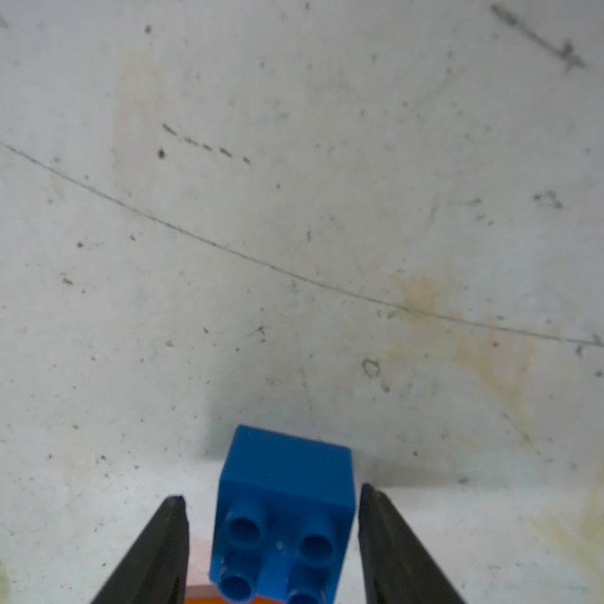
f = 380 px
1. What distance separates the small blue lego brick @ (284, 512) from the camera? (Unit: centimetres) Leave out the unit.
8.6
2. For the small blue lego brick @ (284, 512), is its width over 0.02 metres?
yes
